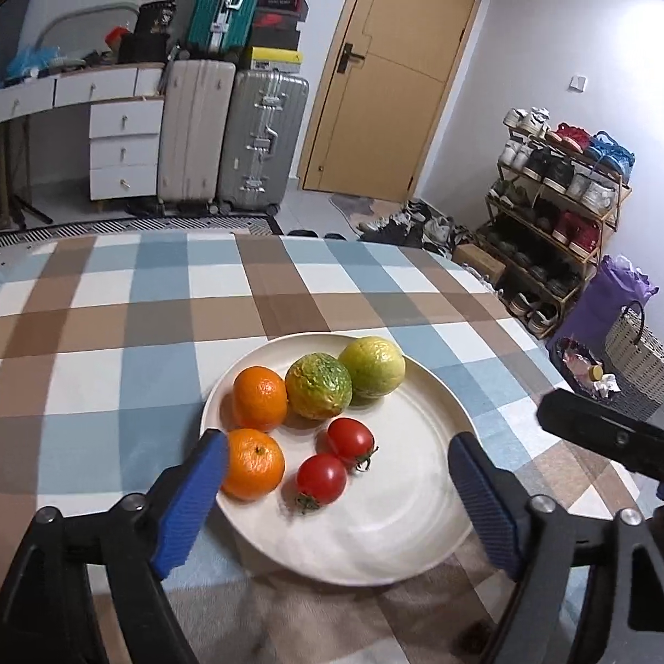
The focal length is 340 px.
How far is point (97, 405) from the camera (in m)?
0.20
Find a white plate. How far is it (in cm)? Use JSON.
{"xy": [424, 438], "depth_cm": 25.5}
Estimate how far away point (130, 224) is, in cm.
127.2
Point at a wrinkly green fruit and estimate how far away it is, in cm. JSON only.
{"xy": [318, 386], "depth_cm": 21.4}
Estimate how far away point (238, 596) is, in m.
0.14
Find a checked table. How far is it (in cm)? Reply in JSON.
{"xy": [90, 328], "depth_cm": 24.7}
